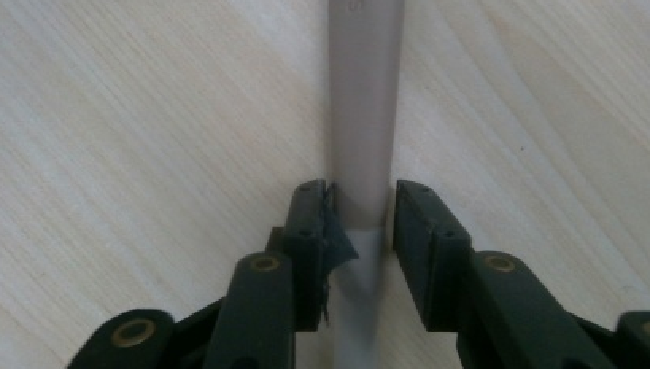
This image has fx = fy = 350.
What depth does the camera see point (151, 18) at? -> 11.7 centimeters
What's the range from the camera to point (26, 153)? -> 11.6 centimeters
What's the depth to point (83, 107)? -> 11.7 centimeters
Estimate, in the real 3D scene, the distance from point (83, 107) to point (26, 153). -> 2.4 centimeters
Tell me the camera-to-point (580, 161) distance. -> 12.1 centimeters
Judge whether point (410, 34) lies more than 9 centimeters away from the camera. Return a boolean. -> true
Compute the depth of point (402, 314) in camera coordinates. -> 11.5 centimeters
